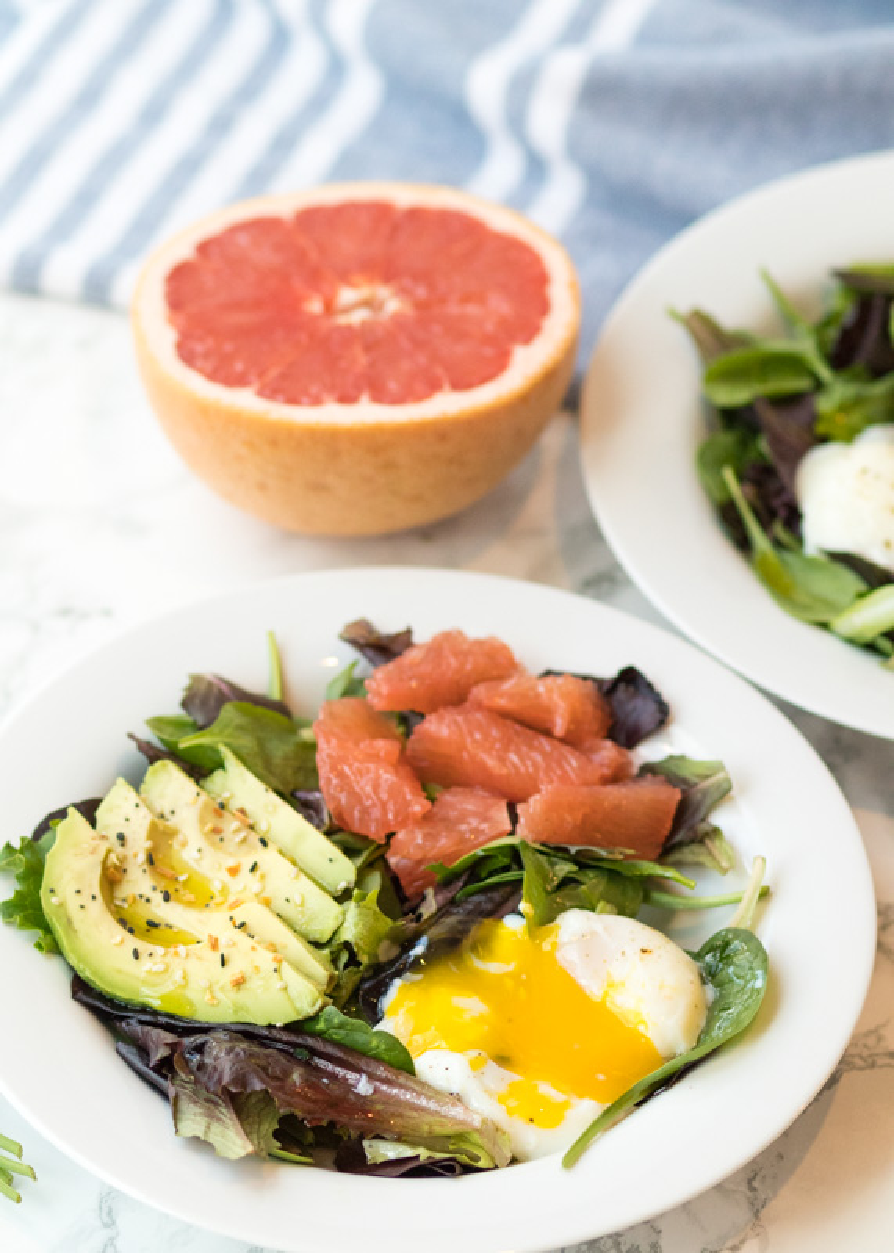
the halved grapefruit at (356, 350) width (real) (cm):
11.5
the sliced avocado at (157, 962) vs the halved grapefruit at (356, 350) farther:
halved grapefruit
